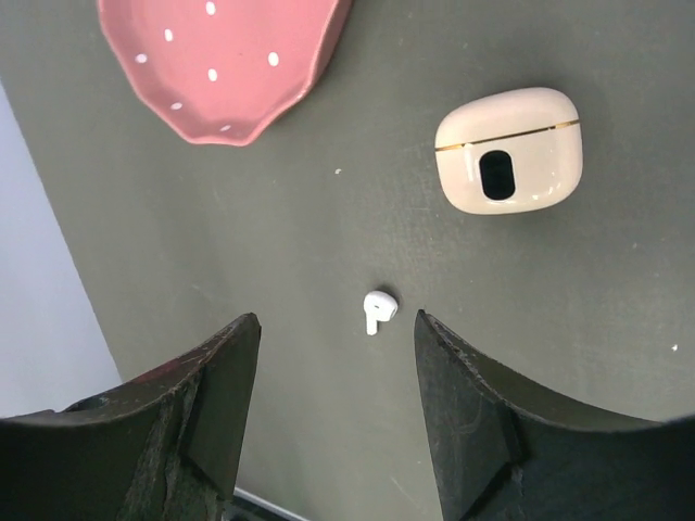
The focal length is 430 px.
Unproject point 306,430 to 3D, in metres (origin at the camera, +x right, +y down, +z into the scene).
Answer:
(-0.031, 0.128, 0.327)

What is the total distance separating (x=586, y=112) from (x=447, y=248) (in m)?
0.08

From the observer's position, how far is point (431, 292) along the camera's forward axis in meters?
0.22

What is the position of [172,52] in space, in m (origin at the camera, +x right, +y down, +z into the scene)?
(-0.108, -0.130, 0.260)

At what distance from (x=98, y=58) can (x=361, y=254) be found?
26.5cm

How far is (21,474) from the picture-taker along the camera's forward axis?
0.139 ft

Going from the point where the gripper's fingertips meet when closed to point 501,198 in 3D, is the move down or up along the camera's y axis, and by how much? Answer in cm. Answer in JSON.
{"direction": "up", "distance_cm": 4.5}

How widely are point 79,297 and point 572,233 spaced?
564mm

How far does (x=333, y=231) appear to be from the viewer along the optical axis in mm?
245

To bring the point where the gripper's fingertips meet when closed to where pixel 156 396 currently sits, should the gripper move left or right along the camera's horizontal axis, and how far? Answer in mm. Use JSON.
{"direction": "left", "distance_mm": 31}

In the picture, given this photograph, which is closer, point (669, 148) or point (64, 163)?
point (669, 148)

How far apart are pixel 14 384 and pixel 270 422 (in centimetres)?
34.4

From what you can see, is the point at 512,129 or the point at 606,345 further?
the point at 606,345

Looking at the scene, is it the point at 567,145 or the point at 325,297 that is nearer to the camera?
the point at 567,145

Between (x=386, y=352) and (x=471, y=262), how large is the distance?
8.2 cm

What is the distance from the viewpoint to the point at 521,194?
0.515 ft

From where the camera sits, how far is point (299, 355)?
11.86 inches

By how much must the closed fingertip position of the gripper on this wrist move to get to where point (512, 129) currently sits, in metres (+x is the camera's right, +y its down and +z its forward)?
(0.062, -0.068, 0.002)

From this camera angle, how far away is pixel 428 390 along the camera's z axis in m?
0.12

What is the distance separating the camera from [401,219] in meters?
0.22

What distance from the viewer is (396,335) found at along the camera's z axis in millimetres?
244

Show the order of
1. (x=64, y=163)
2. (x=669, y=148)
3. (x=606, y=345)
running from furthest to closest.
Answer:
(x=64, y=163) > (x=606, y=345) > (x=669, y=148)

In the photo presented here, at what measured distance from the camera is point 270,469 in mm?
380

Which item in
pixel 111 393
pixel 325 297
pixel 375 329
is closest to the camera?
pixel 111 393

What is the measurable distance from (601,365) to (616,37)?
0.13m

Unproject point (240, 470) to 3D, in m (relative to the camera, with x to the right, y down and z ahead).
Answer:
(-0.105, 0.203, 0.415)

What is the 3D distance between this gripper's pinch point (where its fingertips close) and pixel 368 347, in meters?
0.12
